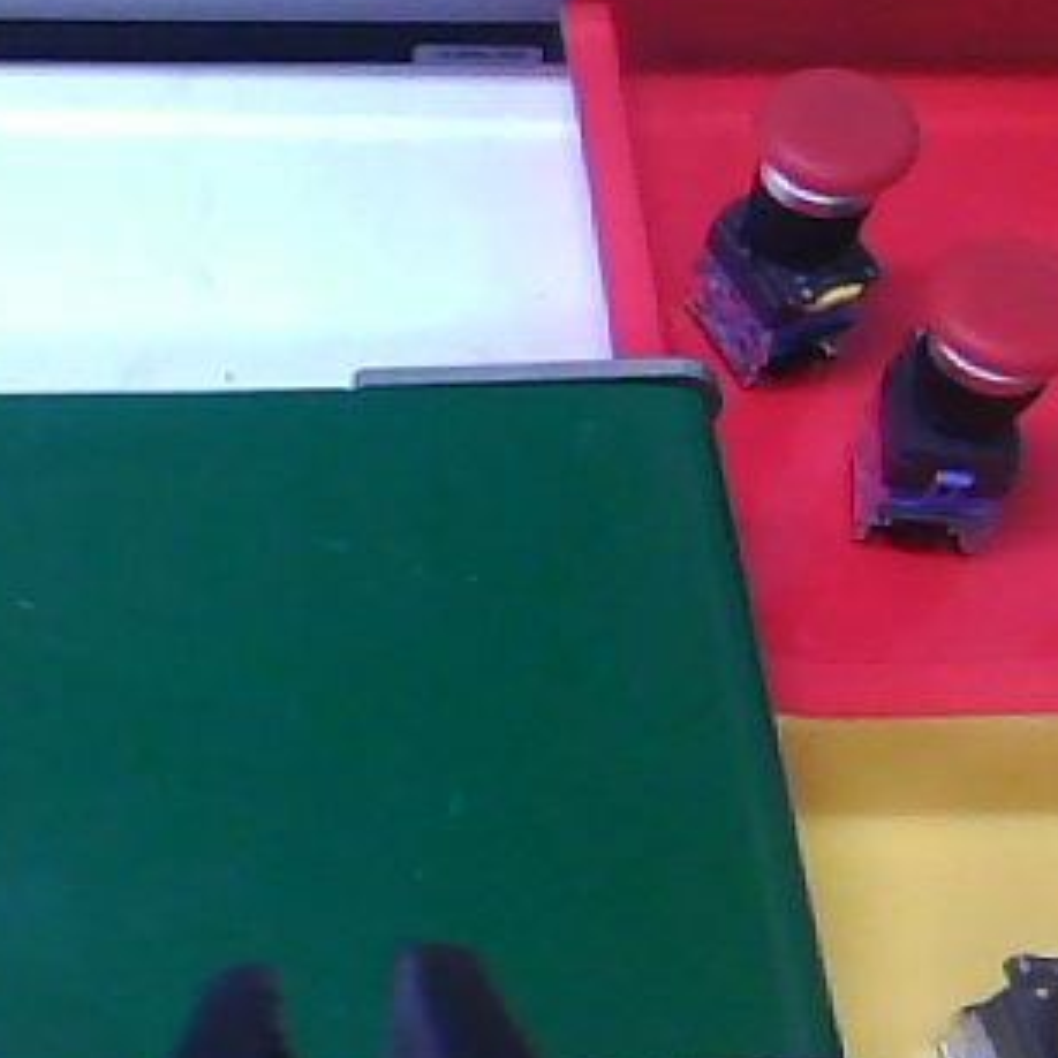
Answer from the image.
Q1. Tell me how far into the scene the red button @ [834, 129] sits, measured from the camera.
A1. The depth is 39.5 centimetres.

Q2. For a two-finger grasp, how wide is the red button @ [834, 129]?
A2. It's about 3.7 centimetres across.

